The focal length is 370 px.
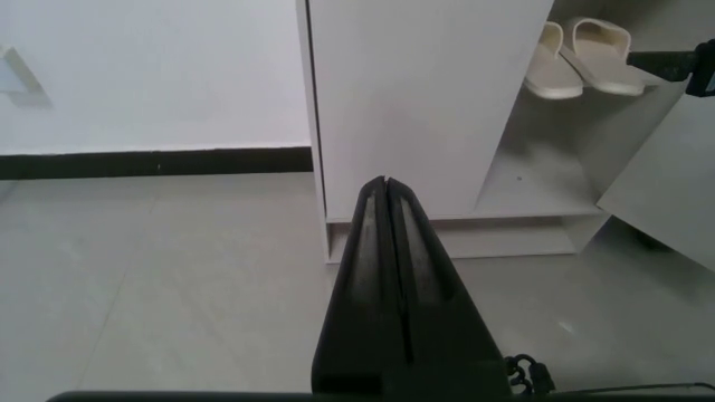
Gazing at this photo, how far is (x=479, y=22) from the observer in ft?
1.396

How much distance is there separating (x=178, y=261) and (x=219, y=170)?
25.5 centimetres

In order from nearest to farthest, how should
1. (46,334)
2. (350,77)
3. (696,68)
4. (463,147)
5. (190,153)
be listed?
(696,68), (350,77), (463,147), (46,334), (190,153)

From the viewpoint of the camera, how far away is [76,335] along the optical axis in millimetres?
691

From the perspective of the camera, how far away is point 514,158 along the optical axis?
783 millimetres

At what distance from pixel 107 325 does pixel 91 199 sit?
1.154ft

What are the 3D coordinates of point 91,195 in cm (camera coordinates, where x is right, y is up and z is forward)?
(-65.4, 2.5, 89.3)

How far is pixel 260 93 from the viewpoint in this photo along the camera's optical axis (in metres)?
0.795

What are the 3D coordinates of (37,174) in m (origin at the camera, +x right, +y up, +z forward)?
(-0.798, 0.079, 0.903)

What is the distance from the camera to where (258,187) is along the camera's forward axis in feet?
2.980

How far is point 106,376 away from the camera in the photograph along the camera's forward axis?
64.5 cm

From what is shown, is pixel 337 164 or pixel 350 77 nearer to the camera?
pixel 350 77

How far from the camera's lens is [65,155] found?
872 millimetres

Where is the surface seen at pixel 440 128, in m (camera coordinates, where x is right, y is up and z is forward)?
(0.127, 0.114, 0.533)

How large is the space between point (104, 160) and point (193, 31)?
1.379 feet

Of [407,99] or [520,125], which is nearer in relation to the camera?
[407,99]

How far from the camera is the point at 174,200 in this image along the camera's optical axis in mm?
885

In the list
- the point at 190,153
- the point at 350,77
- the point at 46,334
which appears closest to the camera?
the point at 350,77

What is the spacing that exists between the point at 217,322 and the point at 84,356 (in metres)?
0.243

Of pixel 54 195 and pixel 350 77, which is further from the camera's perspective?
pixel 54 195

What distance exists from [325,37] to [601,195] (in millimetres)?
619

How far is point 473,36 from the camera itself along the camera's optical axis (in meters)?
0.437

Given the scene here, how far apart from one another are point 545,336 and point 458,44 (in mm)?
581
